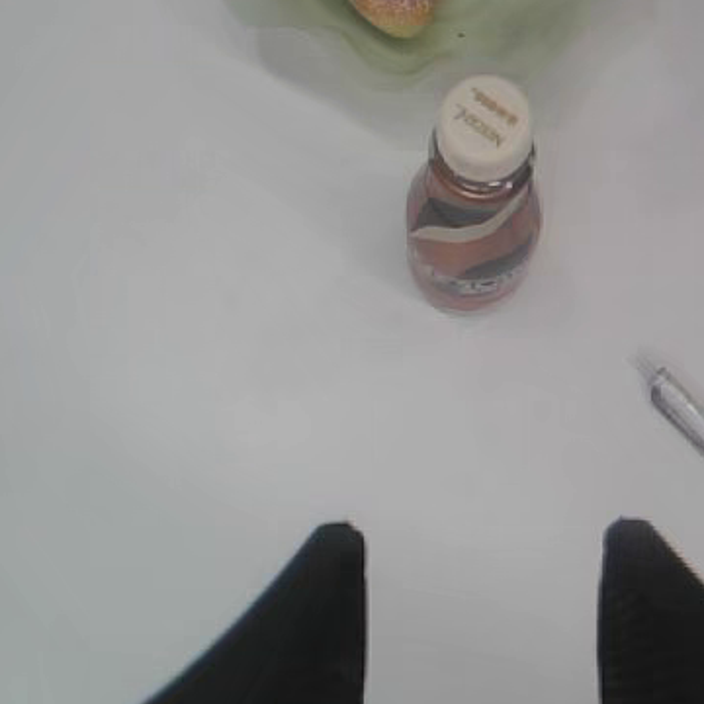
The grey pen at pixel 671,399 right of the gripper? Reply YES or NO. YES
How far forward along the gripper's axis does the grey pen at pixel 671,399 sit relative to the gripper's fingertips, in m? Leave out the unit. 0.313
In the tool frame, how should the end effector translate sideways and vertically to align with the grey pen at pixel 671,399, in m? 0.093 to the right; 0.118 down
